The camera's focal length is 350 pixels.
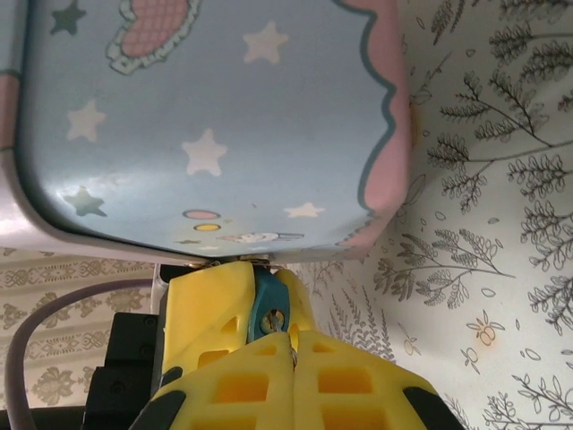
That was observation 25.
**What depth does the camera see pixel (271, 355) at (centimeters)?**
About 7.8 cm.

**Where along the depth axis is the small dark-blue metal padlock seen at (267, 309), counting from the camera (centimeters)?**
10.7 cm, roughly.

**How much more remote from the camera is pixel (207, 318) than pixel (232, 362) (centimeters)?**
by 3.5 cm

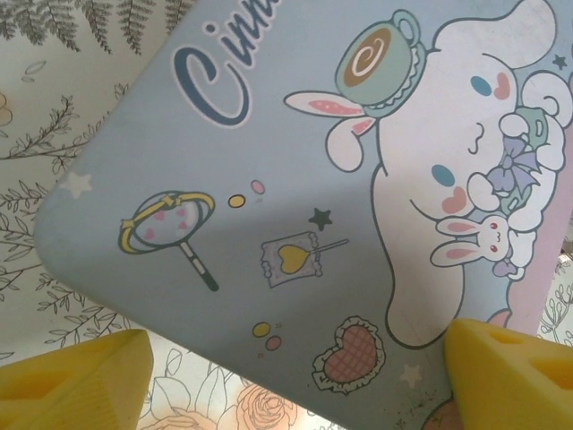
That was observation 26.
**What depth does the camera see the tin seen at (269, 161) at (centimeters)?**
Somewhere near 8.6 cm.

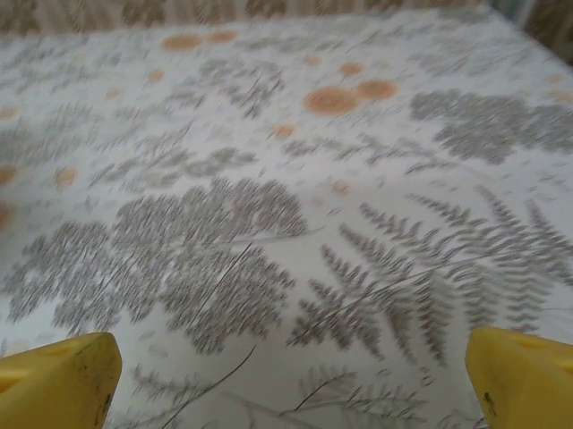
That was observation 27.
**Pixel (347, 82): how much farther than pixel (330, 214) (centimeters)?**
Approximately 9.3 cm.

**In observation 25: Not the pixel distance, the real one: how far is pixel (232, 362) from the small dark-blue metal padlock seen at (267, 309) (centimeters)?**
Just about 3.3 cm.

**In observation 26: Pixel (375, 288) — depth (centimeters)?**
Its depth is about 8.9 cm.

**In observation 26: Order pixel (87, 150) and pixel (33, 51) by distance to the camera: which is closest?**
Pixel (87, 150), it seems.

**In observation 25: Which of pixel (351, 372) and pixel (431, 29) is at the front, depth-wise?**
That's pixel (351, 372).

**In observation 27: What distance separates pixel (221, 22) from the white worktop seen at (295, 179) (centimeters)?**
It comes to 28.9 cm.

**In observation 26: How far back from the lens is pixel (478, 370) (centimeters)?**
Close to 7.7 cm.

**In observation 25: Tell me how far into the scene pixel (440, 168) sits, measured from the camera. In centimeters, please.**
Pixel (440, 168) sits about 14.7 cm away.

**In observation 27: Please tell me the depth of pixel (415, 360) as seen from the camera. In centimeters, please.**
Pixel (415, 360) sits about 14.4 cm away.

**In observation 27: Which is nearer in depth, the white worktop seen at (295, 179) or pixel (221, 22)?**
That would be the white worktop seen at (295, 179).

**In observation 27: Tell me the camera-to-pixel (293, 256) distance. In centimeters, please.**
Roughly 18.0 cm from the viewpoint.

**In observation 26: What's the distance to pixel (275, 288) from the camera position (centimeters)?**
Somewhere near 8.2 cm.

